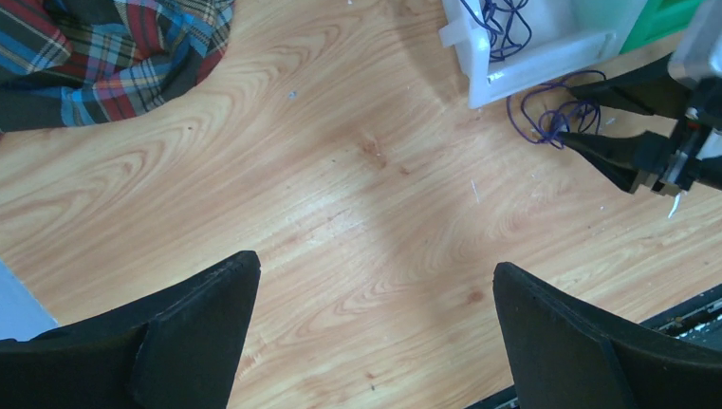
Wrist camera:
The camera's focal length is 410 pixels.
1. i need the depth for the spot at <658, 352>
6.4 centimeters from the camera.
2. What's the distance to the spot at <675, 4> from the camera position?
Depth: 28.5 centimeters.
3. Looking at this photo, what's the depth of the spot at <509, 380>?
It's 41.6 centimeters away.
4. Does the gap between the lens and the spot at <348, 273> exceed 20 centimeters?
Yes.
